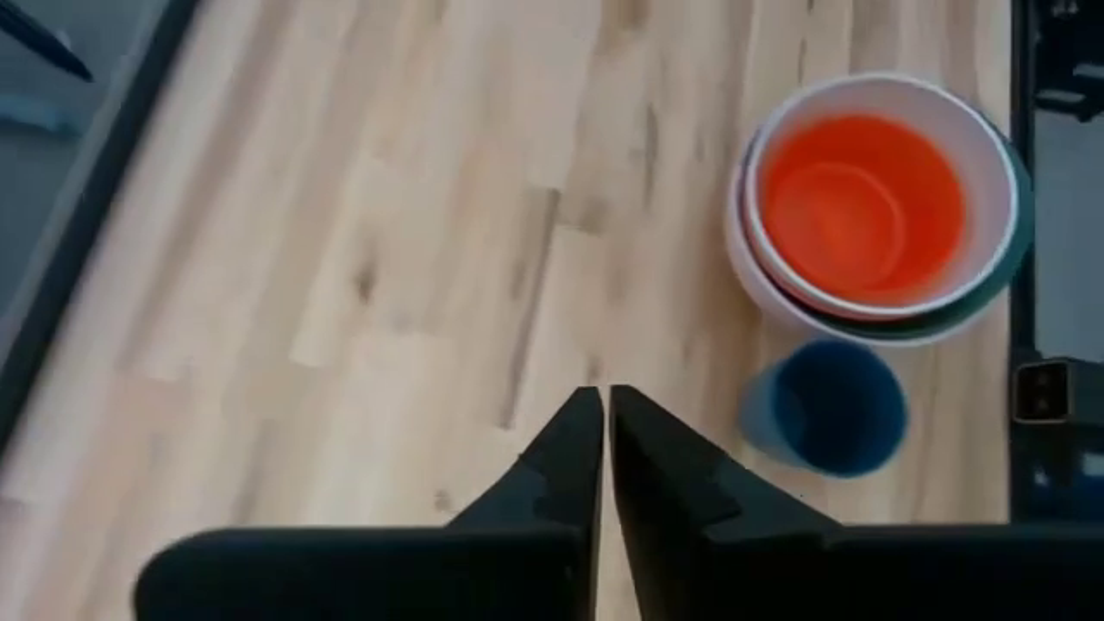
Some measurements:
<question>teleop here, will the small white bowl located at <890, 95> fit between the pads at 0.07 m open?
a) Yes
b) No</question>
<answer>b) No</answer>
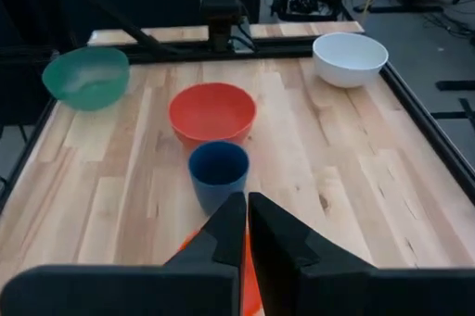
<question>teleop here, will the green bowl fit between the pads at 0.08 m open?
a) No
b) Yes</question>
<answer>a) No</answer>
